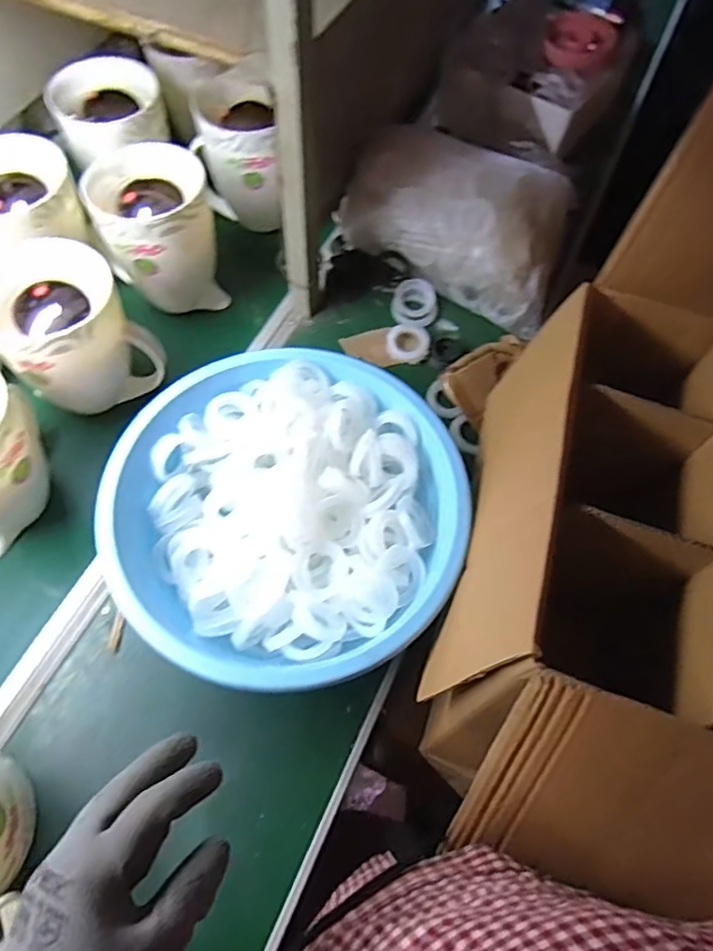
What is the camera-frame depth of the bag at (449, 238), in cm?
89.4
